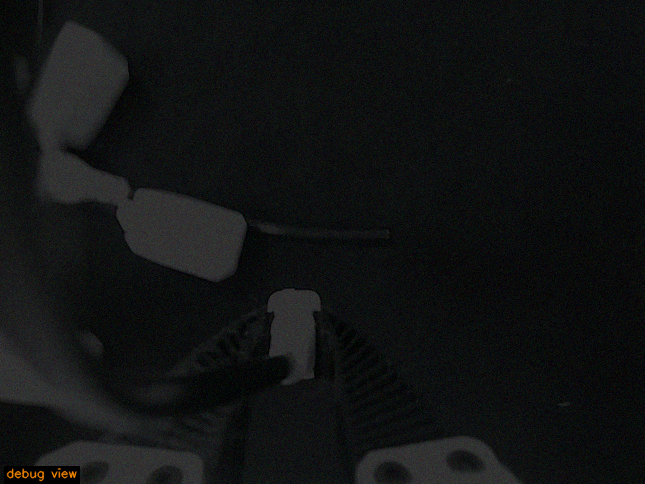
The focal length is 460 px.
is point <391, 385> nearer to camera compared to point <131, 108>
yes
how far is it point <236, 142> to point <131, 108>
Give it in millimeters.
52
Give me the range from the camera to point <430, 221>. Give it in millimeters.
219
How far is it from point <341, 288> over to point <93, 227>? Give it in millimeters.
120
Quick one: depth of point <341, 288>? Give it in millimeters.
217
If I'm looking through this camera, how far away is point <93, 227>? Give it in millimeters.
216
